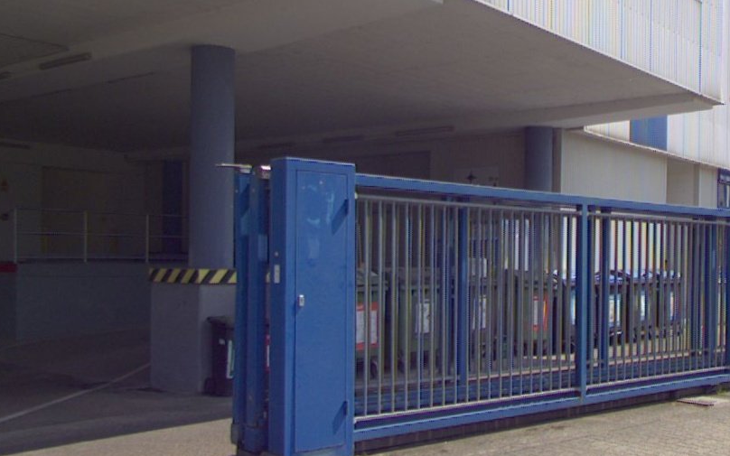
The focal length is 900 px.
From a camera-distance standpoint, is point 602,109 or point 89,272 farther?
point 89,272

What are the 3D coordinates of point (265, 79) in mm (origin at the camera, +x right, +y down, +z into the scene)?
(-1614, -2352, 15217)

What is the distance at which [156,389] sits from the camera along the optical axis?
11.4m

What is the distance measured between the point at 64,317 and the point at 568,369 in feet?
40.1

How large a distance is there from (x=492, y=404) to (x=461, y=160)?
12.1m

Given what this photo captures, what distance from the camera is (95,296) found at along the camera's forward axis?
1844 centimetres

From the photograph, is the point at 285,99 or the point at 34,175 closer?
the point at 285,99

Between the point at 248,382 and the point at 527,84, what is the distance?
387 inches

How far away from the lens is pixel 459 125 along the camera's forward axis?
18.5m

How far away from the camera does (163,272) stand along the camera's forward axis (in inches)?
451

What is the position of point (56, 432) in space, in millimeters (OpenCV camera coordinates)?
(-2775, 1785, 8342)

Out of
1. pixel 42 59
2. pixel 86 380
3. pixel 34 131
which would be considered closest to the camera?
pixel 86 380

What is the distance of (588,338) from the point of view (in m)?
8.47

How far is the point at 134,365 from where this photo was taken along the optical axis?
13.8 metres

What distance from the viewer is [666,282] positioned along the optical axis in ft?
31.9

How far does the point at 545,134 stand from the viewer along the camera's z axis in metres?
17.4

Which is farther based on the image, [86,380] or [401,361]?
[86,380]

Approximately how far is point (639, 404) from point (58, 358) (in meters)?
9.73

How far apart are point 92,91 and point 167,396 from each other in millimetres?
7608

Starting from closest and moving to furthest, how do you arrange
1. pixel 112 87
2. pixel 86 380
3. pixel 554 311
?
pixel 554 311 → pixel 86 380 → pixel 112 87

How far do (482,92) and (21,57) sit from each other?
740cm

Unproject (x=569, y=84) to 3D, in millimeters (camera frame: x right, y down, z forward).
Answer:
(3449, -2321, 14909)

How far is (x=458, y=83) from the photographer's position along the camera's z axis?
15.1 metres
